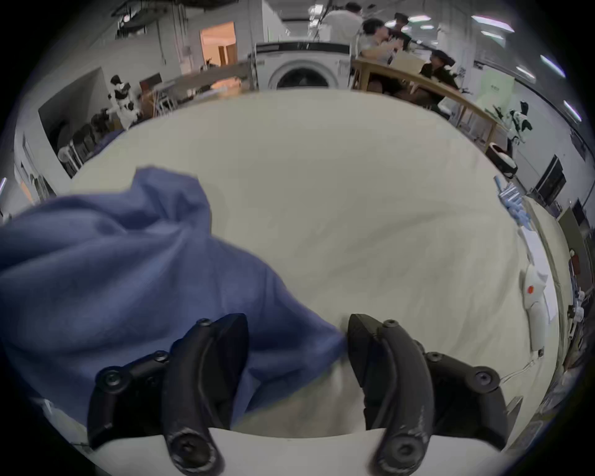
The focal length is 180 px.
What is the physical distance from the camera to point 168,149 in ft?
0.893

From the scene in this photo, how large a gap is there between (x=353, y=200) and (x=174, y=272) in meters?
0.178

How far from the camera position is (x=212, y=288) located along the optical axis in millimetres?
115

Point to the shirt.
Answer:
(112, 256)

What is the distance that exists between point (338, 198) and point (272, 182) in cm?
7.4

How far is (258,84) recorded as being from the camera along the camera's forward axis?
0.856 m

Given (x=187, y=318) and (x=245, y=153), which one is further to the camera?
(x=245, y=153)

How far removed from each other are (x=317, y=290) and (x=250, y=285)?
4.7cm

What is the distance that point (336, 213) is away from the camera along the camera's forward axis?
16.2cm

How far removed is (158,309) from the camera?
0.100m

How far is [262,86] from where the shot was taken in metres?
0.858

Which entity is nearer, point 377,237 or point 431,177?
point 377,237

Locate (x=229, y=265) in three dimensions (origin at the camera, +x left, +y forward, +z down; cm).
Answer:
(5.1, 12.4, 2.0)

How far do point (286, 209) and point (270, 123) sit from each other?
23.8 cm

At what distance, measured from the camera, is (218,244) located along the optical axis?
0.437 feet

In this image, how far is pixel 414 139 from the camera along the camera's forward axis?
11.11 inches

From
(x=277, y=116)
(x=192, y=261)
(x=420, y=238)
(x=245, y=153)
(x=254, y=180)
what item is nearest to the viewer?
(x=192, y=261)

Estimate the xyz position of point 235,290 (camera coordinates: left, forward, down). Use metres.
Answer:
(0.043, 0.114, 0.036)
